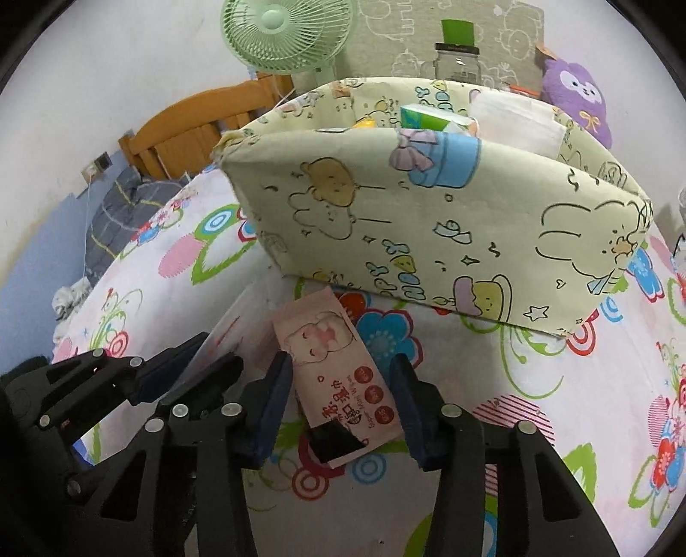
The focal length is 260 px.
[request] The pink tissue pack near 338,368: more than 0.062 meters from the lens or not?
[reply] yes
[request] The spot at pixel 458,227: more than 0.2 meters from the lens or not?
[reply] no
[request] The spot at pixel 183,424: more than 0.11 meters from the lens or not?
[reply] no
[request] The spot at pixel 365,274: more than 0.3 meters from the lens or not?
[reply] no
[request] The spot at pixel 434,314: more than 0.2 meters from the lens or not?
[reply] no
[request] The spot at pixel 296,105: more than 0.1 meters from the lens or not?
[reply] yes
